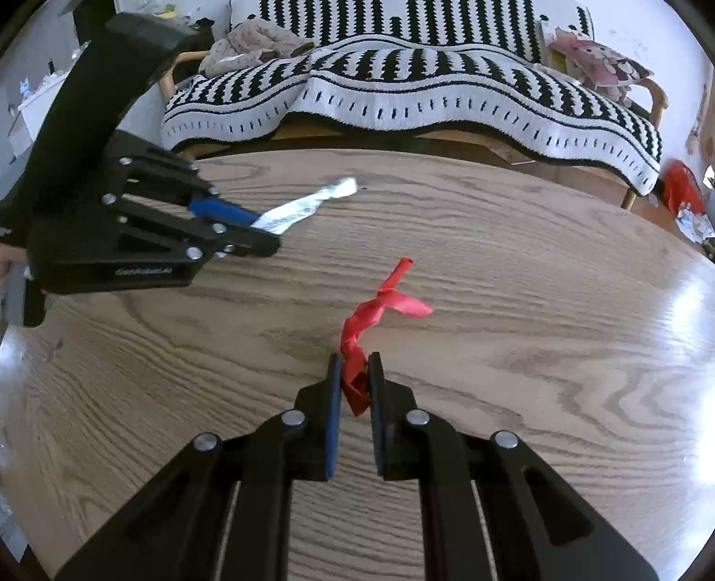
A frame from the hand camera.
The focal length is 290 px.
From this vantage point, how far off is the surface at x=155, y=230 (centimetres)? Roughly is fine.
About 10 cm

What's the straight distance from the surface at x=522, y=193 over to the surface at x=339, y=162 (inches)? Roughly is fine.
About 7 in

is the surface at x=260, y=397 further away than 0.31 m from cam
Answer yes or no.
No

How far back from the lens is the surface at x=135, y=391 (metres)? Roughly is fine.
About 0.13 m

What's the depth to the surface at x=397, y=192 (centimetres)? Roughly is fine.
About 21 cm

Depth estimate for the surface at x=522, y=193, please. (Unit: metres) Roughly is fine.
About 0.20 m

